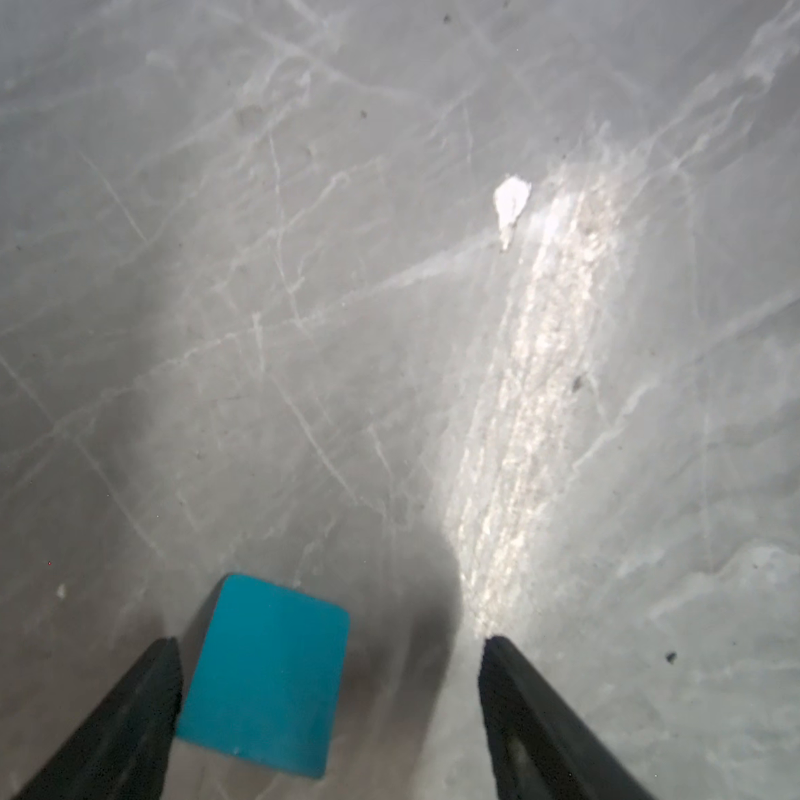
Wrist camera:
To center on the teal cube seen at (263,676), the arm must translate left.
